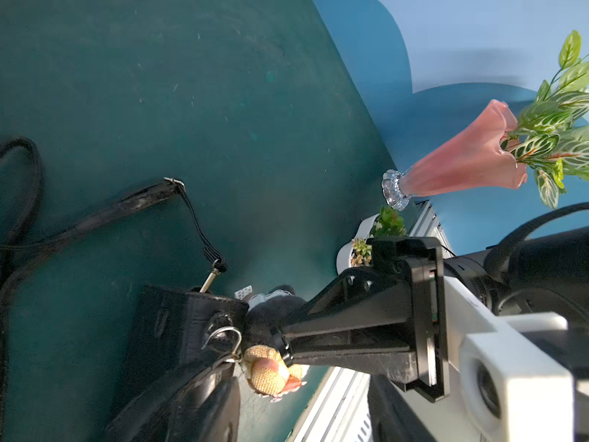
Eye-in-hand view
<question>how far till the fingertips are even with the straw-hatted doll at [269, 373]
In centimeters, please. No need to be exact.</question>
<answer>Around 3 centimeters to go.</answer>
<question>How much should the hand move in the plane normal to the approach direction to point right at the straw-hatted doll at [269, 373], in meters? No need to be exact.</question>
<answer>You'd move 0.02 meters left and 0.05 meters down.</answer>
